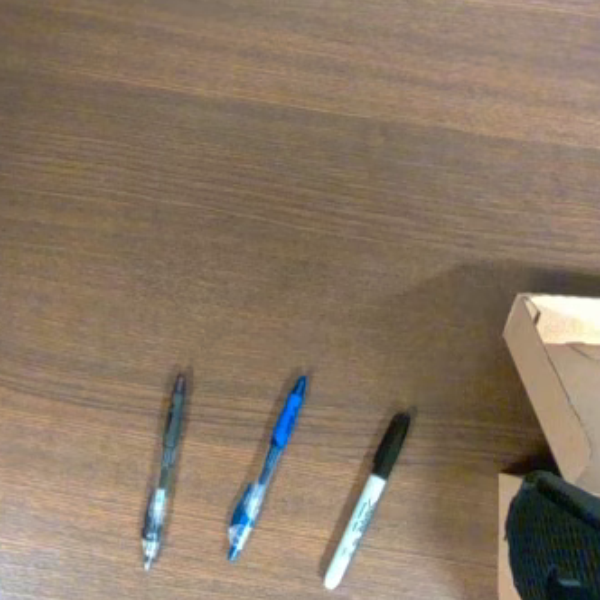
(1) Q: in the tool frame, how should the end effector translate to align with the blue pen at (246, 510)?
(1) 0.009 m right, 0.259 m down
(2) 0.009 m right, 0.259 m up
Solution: 1
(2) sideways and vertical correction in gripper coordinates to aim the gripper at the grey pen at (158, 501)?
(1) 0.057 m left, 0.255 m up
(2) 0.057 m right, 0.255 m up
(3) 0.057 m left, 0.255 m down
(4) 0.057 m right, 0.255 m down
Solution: 3
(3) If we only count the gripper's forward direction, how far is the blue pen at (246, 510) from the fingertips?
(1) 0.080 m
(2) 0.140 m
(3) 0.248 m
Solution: 3
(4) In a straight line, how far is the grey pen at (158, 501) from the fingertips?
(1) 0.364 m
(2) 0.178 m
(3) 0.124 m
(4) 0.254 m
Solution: 1
